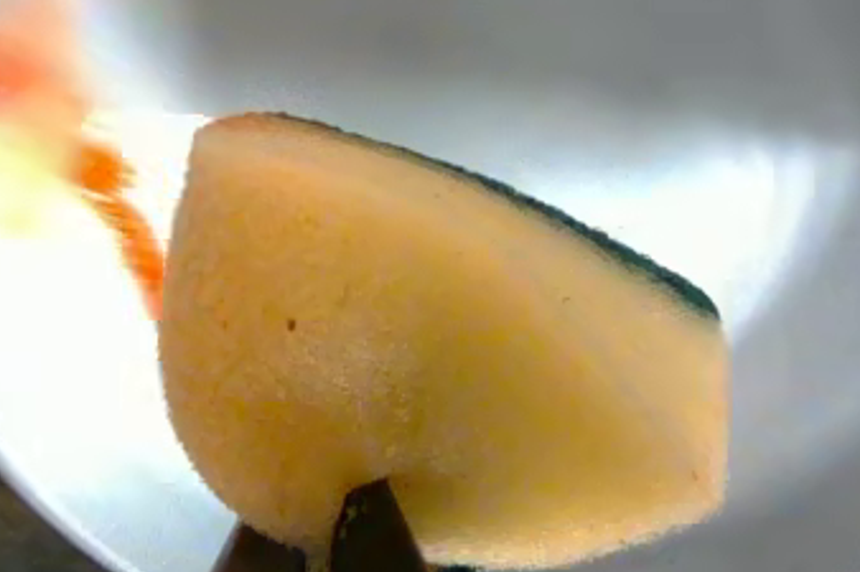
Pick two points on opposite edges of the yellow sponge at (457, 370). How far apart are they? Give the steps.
Real size: about 5.9 cm
Edges: (167, 303), (727, 433)
Size in the image = sqrt((727 - 167)^2 + (433 - 303)^2) = 575 px
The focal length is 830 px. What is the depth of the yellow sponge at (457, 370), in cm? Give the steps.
Depth = focal length * real size / size in the image = 830 * 5.9 / 575 = 8.5 cm
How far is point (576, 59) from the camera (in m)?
0.141
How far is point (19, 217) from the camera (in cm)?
13.3
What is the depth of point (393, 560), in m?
0.068
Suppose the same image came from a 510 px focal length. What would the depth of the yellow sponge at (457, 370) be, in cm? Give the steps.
Depth = focal length * real size / size in the image = 510 * 5.9 / 575 = 5.2 cm
